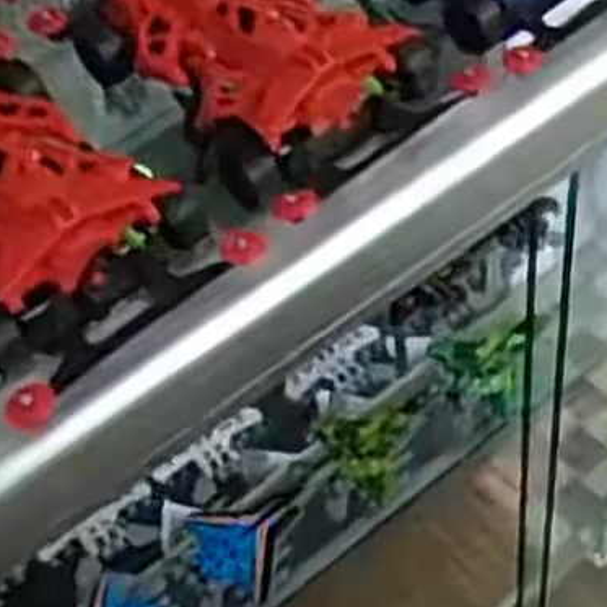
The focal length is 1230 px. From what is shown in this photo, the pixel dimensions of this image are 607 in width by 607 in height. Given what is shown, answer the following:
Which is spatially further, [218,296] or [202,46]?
[202,46]

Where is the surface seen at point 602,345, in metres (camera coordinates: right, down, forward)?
(0.407, 0.057, 1.653)

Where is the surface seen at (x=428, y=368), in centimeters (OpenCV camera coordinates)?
(6.4, 3.3, 63.0)

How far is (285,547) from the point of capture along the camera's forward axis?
586 mm

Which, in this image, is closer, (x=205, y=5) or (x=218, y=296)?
(x=218, y=296)

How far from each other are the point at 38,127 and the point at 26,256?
61mm

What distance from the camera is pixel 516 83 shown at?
1.335 ft

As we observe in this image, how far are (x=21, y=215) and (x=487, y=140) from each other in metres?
0.150

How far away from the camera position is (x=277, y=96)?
1.274 ft

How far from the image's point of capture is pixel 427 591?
1.338 m

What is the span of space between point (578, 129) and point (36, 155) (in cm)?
18.0

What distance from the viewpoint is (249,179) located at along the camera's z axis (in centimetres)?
38.6

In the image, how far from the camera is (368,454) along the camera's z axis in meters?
0.609

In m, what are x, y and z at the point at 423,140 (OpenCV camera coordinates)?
(0.039, -0.052, 0.398)

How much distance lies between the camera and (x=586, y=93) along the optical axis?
41.6cm

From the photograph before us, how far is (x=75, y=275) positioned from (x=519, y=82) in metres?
0.158

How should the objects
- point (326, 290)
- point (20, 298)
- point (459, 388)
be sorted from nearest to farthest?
point (20, 298), point (326, 290), point (459, 388)

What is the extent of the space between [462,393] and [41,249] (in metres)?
0.316

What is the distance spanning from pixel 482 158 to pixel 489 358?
0.786ft

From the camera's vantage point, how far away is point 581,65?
415 mm

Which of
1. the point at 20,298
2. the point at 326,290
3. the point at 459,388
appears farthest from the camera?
the point at 459,388

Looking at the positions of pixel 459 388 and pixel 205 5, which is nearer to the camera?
pixel 205 5

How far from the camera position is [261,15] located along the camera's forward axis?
0.409 m
